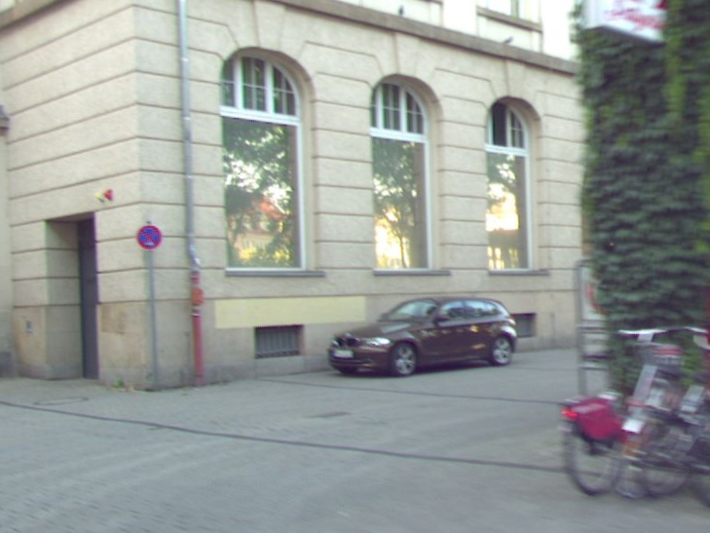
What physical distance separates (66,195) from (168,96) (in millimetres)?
3219

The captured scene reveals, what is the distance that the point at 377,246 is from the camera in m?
21.4

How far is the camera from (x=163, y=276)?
1772cm

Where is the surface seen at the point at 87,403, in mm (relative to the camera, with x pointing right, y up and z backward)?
(-4082, -2113, -16431)

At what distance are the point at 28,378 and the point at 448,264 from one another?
8769 mm

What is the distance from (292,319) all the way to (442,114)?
599 cm

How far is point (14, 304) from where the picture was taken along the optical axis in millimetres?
21852

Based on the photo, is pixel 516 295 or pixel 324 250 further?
pixel 516 295

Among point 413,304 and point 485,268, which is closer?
point 413,304

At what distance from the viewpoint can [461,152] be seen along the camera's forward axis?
73.0 ft

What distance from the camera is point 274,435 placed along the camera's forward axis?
38.4ft

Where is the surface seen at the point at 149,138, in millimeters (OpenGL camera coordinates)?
(-3361, 2086, -17719)

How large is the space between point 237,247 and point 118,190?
2417 mm

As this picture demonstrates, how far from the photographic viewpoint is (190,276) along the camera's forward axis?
18.0m

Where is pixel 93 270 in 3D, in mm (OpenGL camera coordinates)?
(-4518, -96, -18788)

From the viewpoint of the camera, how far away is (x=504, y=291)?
75.3 ft

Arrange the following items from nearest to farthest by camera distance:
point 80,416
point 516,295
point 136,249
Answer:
point 80,416 → point 136,249 → point 516,295

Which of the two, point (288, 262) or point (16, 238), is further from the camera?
point (16, 238)

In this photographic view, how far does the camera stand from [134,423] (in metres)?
13.6

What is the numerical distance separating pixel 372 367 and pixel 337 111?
18.0ft

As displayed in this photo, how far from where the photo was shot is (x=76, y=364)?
20.8 m

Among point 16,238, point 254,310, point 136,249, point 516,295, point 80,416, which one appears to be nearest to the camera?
point 80,416

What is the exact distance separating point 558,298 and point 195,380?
33.0 ft
